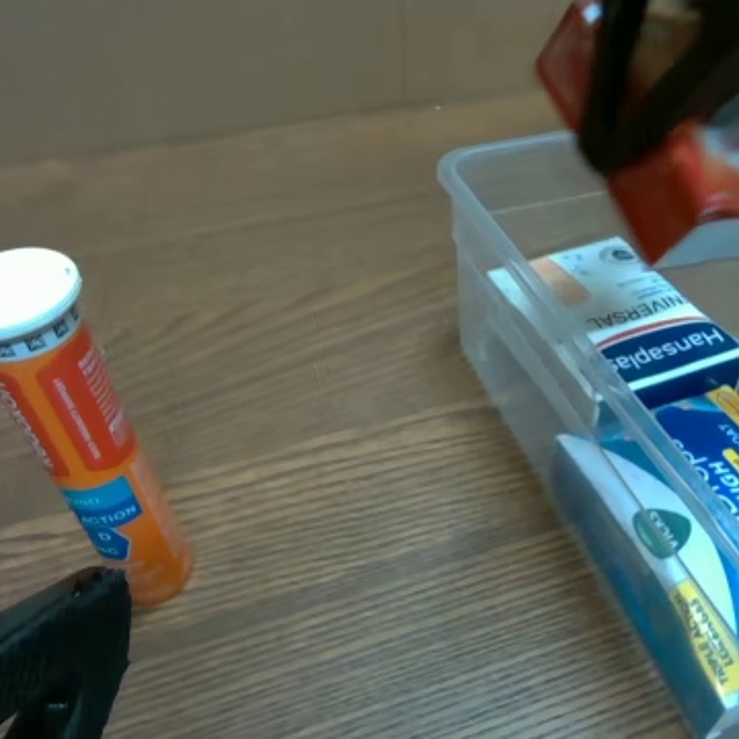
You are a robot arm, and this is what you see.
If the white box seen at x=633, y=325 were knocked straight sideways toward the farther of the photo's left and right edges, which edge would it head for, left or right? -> left
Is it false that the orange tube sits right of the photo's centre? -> yes
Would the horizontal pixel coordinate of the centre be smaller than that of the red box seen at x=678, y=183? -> yes
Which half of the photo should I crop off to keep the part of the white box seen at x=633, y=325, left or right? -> left
